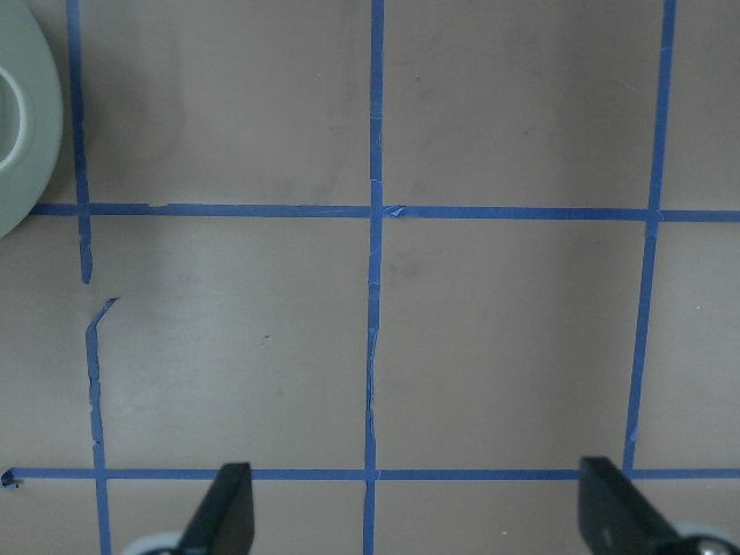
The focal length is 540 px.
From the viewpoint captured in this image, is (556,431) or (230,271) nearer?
(230,271)

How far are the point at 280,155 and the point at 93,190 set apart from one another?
158 mm

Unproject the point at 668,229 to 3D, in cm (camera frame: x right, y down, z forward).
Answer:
(25.6, -4.3, 46.2)

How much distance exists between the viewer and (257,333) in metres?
0.47

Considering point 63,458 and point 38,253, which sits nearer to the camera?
point 38,253

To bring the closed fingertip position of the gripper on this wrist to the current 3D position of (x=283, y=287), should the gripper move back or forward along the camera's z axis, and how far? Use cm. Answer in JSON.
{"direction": "forward", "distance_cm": 30.2}

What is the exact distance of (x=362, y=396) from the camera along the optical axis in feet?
1.58

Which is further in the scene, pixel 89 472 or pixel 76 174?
pixel 89 472

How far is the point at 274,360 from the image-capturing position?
47.3 cm

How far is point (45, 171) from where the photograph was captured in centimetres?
41.0

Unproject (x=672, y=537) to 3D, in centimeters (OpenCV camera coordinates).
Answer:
(6.2, 5.3, 11.0)

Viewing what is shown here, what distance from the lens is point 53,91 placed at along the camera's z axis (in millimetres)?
399

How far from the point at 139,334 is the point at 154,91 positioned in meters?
0.20

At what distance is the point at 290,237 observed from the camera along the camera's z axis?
455 millimetres

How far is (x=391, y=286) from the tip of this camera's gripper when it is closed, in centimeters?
30.8

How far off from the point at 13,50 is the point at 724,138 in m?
0.54

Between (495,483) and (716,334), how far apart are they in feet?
0.79

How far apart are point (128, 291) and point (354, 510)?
11.17 inches

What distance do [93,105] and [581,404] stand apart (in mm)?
490

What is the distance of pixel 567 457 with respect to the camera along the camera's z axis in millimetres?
496

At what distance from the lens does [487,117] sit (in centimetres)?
44.2

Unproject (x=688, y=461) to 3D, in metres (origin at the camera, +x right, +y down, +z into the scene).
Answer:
(0.297, 0.171, 0.500)

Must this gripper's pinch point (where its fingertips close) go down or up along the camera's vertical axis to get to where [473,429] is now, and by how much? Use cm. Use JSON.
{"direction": "down", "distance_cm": 7.9}

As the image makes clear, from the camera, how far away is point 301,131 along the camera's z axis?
0.44 meters

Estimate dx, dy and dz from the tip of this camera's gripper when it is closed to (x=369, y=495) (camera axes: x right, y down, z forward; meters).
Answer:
(-0.014, 0.143, 0.338)
